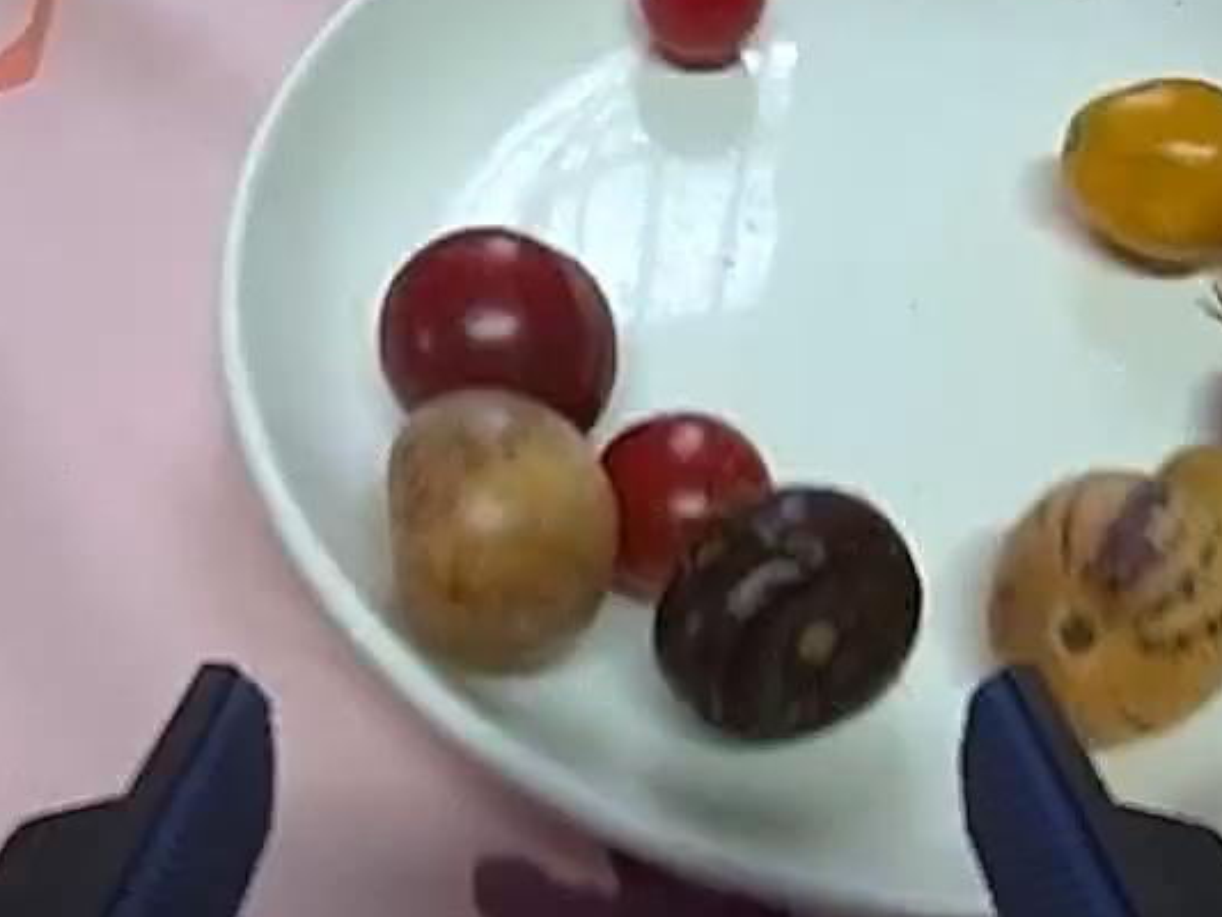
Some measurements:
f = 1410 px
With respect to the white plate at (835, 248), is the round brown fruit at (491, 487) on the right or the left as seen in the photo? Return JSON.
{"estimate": "left"}
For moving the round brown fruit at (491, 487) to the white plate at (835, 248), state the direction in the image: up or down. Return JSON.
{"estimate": "up"}
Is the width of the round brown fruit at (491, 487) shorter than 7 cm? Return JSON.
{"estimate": true}
